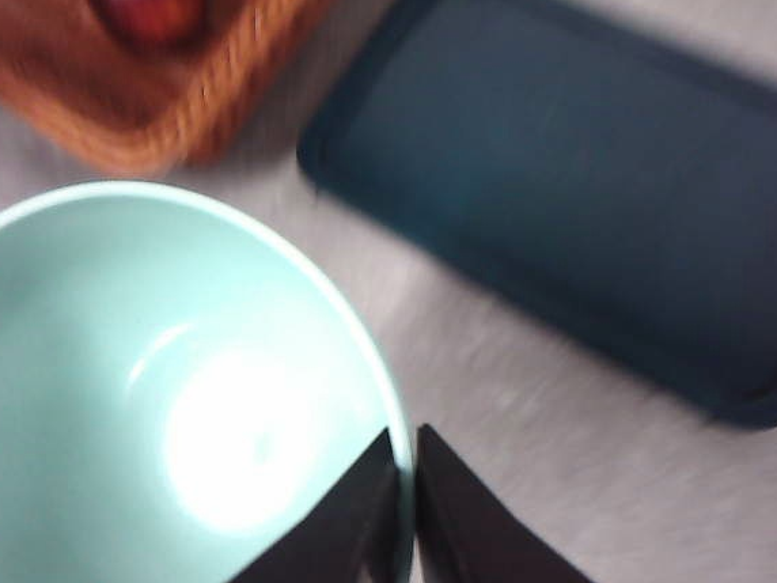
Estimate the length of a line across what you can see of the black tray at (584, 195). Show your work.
True size ≈ 15.7 cm
Edges: (527, 313), (677, 49)
Size in the image = √((677 - 527)² + (313 - 49)²) = 304 px
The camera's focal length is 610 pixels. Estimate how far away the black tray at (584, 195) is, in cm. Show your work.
Depth = focal length × true size / size in the image = 610 × 15.7 / 304 = 31.5 cm
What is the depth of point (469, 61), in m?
0.329
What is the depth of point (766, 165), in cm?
28.7
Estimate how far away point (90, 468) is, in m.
0.164
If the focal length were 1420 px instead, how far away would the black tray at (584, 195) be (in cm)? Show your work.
Depth = focal length × true size / size in the image = 1420 × 15.7 / 304 = 73.3 cm
